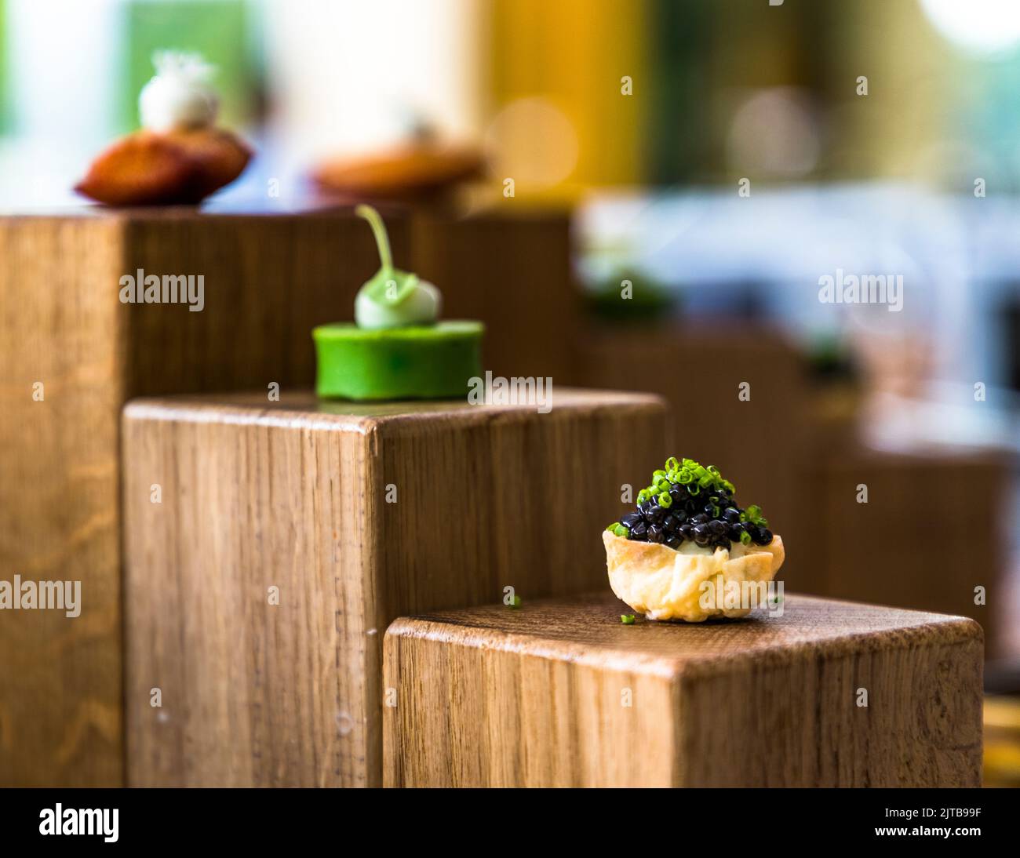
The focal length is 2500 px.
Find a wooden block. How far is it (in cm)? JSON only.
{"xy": [682, 700], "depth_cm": 52.4}
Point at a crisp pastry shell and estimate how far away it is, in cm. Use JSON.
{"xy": [683, 577], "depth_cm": 56.3}
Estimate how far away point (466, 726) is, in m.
0.573
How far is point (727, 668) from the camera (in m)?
0.531
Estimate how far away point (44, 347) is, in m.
0.681
